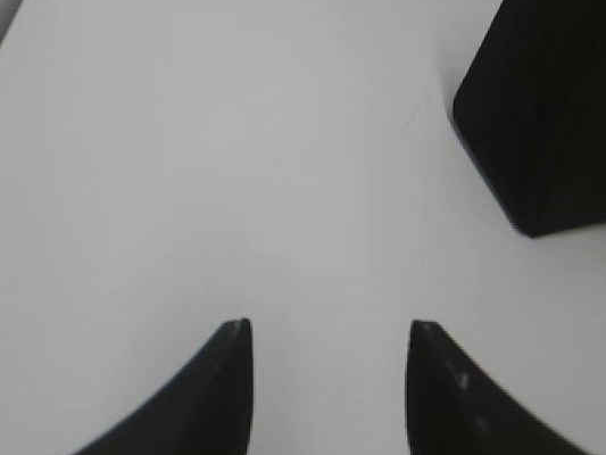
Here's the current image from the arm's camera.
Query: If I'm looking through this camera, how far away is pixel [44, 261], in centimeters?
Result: Maybe 42.3 cm.
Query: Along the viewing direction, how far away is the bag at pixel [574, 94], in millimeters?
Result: I'd estimate 368 mm.
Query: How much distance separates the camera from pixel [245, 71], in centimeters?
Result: 56.4 cm from the camera.
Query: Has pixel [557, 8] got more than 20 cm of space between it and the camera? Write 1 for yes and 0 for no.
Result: 1
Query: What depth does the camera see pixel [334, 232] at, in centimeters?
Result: Maybe 44.1 cm.
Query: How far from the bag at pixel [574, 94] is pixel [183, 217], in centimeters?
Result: 29.9 cm or so.
